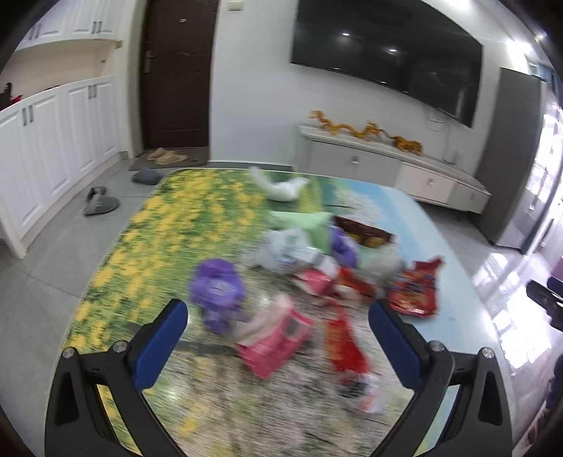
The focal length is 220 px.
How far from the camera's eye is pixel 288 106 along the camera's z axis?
3.982 feet

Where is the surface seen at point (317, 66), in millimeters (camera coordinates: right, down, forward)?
(229, -1016, 981)

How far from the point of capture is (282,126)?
129.9 centimetres

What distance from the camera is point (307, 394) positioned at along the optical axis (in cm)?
14.6

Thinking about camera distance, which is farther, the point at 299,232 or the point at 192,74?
the point at 192,74

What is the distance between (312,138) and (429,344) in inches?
46.03

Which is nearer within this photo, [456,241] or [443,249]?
[443,249]

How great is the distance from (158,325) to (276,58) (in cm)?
146.6

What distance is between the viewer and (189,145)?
6.345 ft

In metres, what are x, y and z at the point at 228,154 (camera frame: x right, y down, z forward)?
(-0.362, -0.595, 1.441)

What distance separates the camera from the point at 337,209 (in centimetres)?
37.2

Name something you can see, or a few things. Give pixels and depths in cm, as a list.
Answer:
- pink packet (276, 339): 16.0 cm
- white tissue (282, 188): 35.3 cm
- red wrapper (343, 346): 15.5 cm
- red snack bag (415, 290): 21.3 cm
- flower-print table (158, 225): 29.4 cm
- purple bag (216, 290): 13.6 cm

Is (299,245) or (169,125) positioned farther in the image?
(169,125)

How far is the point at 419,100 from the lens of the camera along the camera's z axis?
104.4 centimetres

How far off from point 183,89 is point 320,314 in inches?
87.05

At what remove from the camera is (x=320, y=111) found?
1111 mm

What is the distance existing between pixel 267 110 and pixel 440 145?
1416 mm

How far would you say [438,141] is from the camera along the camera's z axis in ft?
4.197
